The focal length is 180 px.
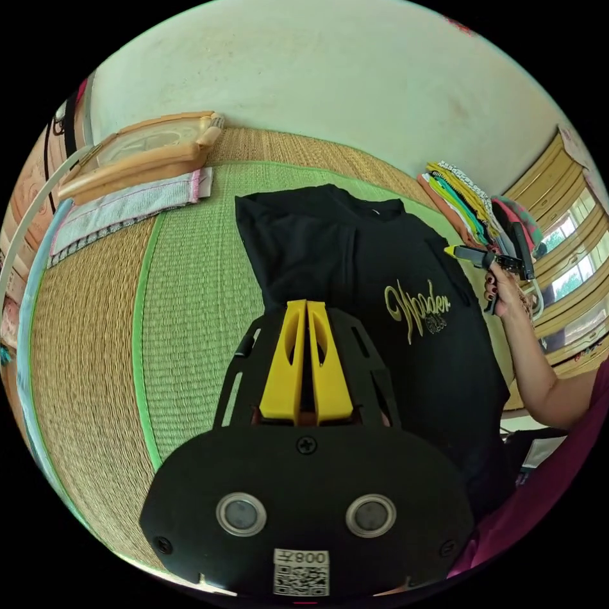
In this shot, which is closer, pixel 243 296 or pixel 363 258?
pixel 243 296

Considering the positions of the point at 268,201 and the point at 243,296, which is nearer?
the point at 243,296

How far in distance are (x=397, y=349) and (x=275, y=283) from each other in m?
0.239

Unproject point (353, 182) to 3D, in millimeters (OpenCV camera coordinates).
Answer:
(162, -408, 509)

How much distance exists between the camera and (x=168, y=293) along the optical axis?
221 mm

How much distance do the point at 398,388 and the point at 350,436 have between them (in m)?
0.277

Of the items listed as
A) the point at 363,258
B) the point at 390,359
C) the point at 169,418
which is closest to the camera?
the point at 169,418

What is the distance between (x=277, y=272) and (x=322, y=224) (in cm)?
15.5

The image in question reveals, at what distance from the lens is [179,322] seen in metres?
0.212

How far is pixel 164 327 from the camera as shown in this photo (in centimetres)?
20.2

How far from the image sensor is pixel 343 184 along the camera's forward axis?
0.478 meters

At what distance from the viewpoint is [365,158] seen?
675mm

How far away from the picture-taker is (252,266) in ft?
0.889

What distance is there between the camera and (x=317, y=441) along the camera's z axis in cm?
4.7

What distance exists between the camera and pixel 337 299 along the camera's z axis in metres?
0.286

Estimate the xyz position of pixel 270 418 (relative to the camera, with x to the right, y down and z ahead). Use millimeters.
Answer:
(-13, 43, 60)

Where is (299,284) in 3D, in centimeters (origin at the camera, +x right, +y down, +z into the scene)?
(-0.8, -3.0, 27.3)

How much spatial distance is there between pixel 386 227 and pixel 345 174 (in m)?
0.266

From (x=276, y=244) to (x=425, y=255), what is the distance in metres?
0.438

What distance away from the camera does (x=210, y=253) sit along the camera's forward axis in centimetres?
26.5

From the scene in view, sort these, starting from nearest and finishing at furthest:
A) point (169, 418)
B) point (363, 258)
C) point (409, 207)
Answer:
point (169, 418), point (363, 258), point (409, 207)

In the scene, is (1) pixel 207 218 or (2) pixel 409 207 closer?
(1) pixel 207 218

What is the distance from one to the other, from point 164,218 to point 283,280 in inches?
10.66
